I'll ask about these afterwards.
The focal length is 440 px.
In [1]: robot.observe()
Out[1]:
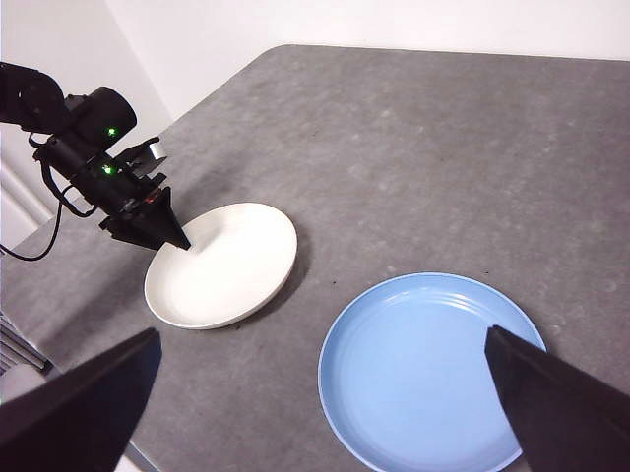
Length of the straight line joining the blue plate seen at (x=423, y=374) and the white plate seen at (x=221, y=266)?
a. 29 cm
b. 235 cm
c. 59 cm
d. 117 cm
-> a
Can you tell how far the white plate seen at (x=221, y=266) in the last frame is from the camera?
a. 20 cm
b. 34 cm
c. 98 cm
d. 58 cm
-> d
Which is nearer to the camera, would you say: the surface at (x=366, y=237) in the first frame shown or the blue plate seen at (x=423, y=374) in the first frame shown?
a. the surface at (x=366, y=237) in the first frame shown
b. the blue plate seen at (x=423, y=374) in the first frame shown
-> b
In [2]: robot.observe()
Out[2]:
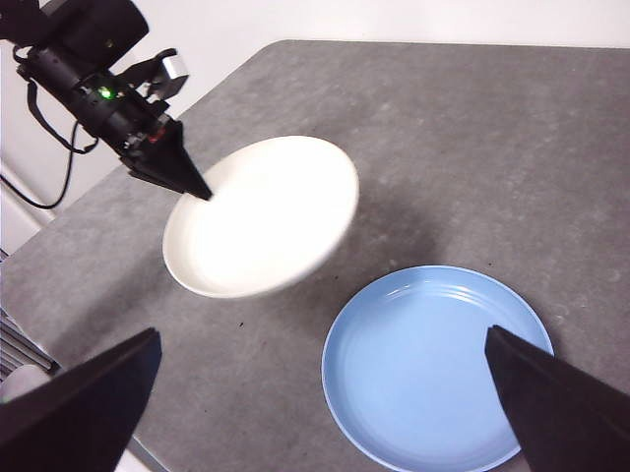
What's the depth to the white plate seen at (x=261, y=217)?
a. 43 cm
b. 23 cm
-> a
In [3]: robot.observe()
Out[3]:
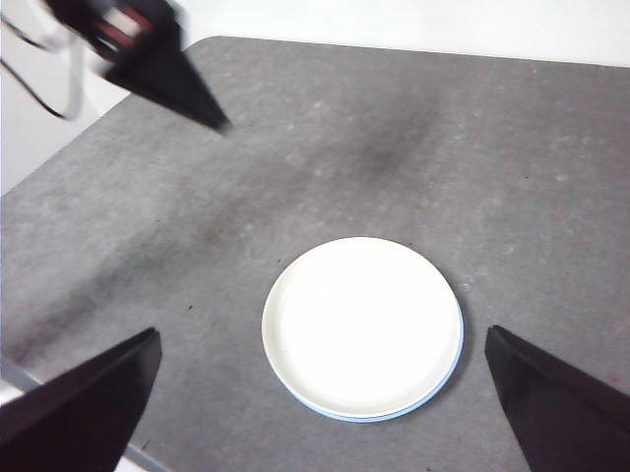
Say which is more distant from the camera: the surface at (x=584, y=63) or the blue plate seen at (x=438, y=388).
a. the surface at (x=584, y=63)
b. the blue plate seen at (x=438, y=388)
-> a
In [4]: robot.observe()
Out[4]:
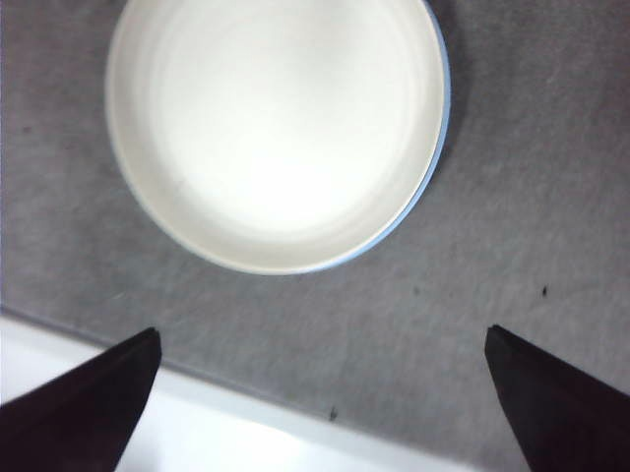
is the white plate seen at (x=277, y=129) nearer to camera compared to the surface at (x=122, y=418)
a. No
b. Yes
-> a
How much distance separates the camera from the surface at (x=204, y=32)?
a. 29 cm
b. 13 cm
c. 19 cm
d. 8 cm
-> a
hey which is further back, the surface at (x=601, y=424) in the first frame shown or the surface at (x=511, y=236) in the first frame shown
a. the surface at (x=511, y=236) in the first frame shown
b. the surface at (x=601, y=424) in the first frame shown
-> a
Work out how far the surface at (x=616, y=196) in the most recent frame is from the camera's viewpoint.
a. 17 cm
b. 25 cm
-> b
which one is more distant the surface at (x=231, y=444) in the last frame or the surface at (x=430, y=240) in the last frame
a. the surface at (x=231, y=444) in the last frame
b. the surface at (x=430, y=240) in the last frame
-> a
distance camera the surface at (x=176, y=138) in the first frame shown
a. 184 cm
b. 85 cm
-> b
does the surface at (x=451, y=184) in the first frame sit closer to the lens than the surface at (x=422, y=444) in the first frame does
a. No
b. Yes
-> a
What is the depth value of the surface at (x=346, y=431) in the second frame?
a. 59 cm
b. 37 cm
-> b
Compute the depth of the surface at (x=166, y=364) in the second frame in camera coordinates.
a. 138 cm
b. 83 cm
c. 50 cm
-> c
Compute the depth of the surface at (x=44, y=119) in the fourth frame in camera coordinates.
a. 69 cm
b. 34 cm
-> b
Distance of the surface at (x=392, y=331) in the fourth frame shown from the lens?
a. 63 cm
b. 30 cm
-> b
